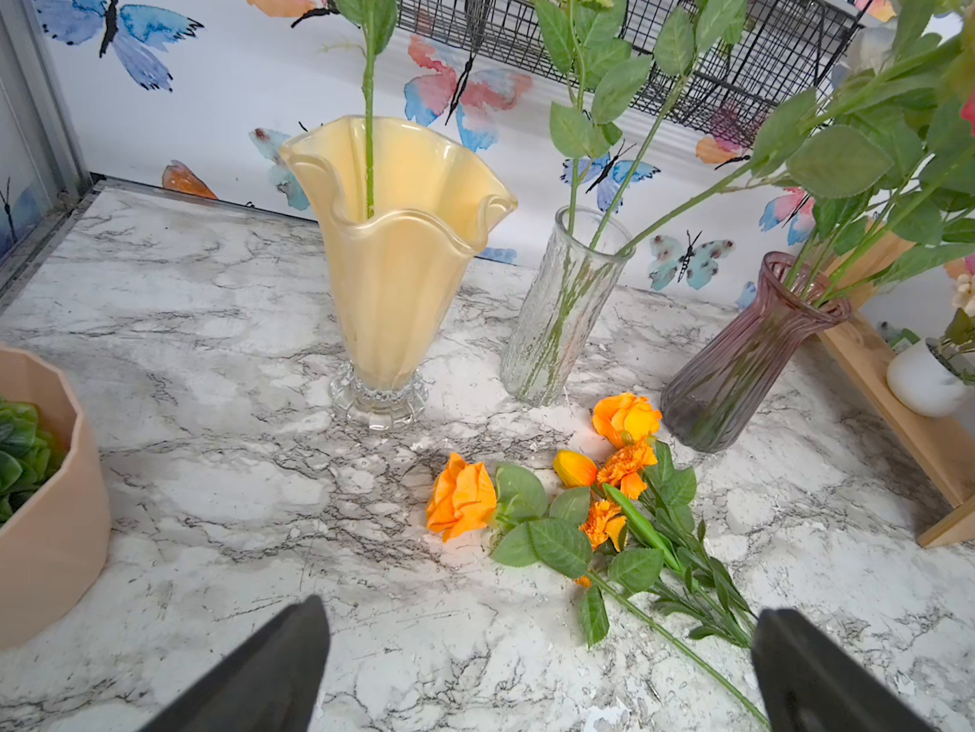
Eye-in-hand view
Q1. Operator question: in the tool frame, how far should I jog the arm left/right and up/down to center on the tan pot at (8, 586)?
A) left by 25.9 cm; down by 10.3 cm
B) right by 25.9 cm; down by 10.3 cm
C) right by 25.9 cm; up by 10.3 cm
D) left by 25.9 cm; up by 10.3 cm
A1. A

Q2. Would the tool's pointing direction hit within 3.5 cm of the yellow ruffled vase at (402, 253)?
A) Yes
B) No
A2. B

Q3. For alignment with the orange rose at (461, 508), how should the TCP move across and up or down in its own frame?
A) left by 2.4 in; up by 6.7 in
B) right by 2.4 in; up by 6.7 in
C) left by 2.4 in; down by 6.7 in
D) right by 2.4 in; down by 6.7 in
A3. C

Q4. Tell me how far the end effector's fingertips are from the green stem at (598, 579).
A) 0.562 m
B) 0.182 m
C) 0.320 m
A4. C

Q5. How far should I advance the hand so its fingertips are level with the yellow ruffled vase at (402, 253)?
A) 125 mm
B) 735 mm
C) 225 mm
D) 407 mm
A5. C

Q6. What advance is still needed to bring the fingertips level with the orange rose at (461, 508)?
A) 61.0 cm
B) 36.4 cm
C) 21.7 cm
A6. C

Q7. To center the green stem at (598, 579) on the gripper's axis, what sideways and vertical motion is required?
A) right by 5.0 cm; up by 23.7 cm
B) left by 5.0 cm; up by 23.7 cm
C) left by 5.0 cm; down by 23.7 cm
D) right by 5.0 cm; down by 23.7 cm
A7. D

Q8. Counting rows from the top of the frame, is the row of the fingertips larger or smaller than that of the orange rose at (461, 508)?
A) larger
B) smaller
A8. A

